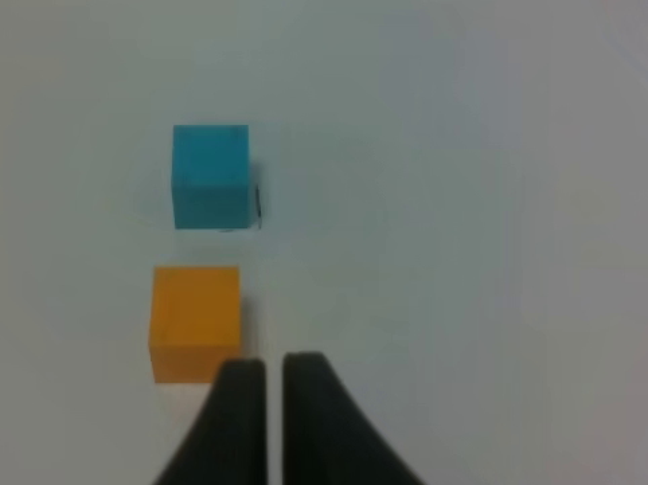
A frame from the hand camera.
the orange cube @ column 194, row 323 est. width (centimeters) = 4
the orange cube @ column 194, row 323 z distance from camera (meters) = 0.36
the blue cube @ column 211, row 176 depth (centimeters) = 42
